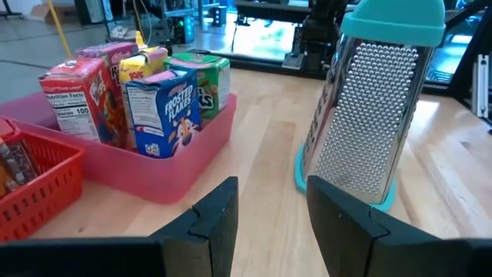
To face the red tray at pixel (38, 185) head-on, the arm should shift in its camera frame down.
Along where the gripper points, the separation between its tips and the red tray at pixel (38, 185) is 9 centimetres.
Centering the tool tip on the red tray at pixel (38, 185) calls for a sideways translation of 19 centimetres left.
